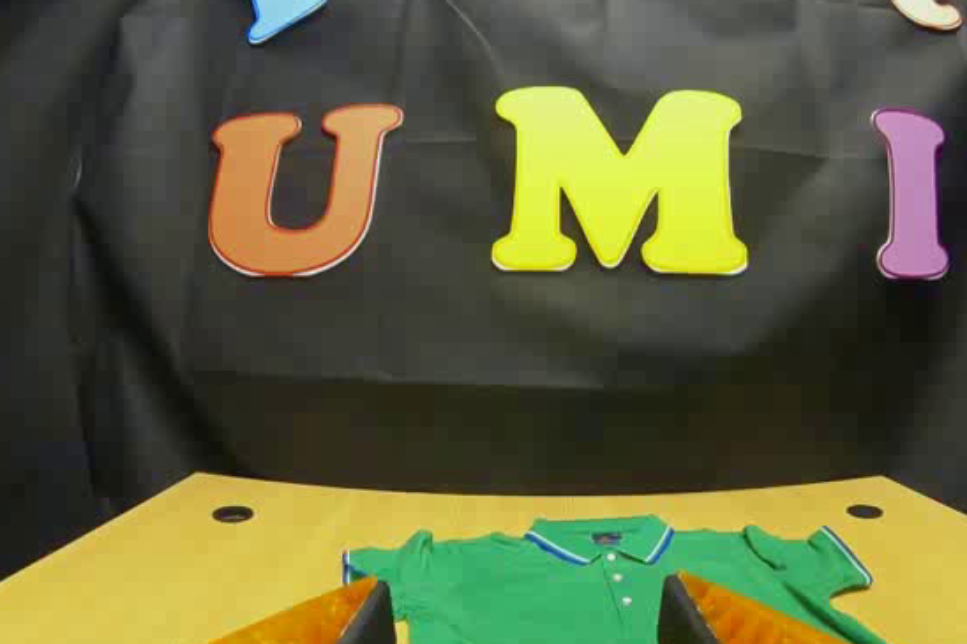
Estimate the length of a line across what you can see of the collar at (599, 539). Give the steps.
Physical size: about 15.7 cm
Endpoints: (526, 539), (669, 539)
Size in pixels = 669 - 526 = 143 px
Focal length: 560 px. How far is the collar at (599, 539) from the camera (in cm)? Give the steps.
Distance = focal length * physical size / size in pixels = 560 * 15.7 / 143 = 61.5 cm
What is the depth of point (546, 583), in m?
0.494
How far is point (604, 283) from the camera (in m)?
0.731
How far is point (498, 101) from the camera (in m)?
0.737
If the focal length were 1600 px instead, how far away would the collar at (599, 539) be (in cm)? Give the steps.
Distance = focal length * physical size / size in pixels = 1600 * 15.7 / 143 = 175.7 cm
